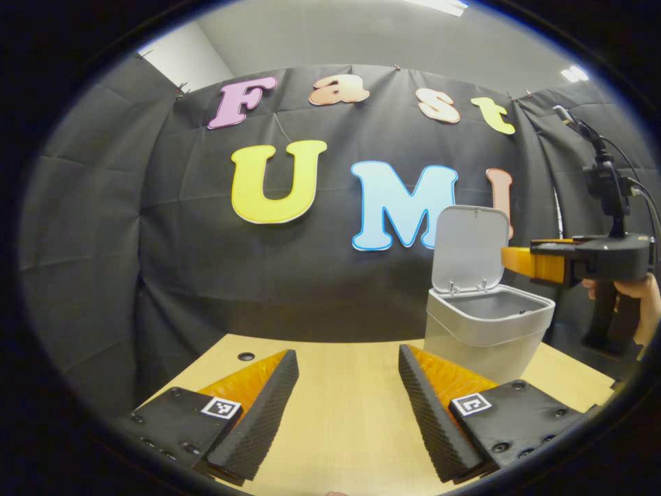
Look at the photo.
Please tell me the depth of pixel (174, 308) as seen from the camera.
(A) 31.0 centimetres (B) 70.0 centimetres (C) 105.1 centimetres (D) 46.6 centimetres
(B)
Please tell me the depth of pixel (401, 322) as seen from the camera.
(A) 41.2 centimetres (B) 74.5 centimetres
(B)
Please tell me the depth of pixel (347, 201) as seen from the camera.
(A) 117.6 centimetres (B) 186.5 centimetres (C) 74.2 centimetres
(C)
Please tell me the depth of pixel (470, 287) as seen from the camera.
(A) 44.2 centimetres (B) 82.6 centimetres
(A)
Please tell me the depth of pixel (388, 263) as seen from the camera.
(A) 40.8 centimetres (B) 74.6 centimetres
(B)
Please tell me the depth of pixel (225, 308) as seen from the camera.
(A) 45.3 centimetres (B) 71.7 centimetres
(B)
